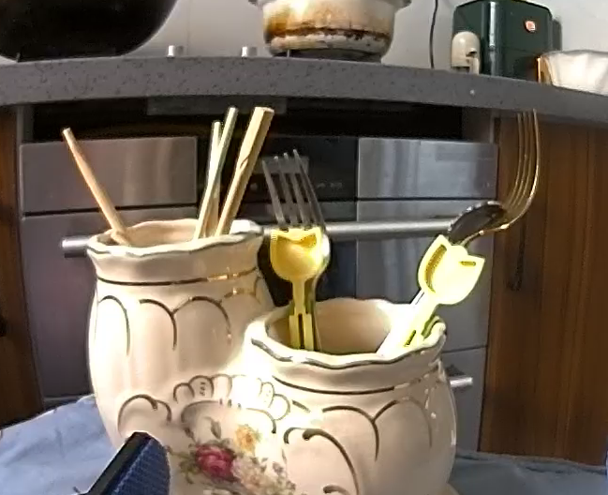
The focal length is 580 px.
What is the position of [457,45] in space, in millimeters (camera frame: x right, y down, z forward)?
(306, -422, 1114)

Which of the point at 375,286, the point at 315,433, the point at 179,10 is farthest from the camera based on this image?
the point at 179,10

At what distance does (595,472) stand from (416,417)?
170 mm

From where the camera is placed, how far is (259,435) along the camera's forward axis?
0.218m

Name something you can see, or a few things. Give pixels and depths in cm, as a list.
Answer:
- clay pot (331, 15): 85.1 cm
- kitchen counter (204, 81): 58.7 cm
- black wok (73, 6): 70.1 cm

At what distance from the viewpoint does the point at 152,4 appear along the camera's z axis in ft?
2.543

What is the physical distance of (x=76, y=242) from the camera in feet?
1.836

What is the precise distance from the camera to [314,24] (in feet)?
2.810

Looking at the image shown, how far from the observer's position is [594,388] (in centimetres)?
86.6

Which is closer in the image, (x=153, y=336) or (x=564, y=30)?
(x=153, y=336)

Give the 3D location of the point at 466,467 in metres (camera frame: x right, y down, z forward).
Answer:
(0.090, 0.126, 0.304)

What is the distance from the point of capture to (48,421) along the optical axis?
1.180ft

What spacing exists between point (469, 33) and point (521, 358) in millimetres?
682

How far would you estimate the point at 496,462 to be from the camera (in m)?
0.308

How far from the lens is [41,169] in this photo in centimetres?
57.7

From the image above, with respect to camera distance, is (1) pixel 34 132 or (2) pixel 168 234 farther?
(1) pixel 34 132

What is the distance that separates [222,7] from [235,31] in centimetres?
6.3

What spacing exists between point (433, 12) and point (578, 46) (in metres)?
0.351
